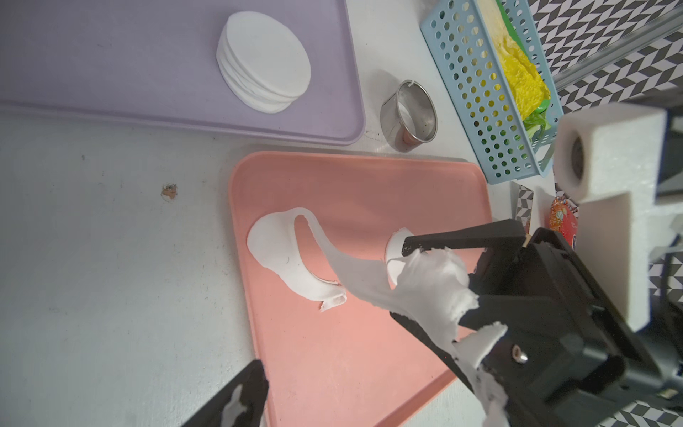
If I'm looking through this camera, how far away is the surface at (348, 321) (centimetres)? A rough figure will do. 25 centimetres
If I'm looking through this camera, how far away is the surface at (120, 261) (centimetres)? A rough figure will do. 16 centimetres
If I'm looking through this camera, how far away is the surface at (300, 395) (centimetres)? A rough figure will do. 22 centimetres
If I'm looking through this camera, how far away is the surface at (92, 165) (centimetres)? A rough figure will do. 16 centimetres
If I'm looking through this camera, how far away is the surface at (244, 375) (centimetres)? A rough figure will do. 8 centimetres
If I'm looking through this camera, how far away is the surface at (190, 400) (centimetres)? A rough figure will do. 17 centimetres
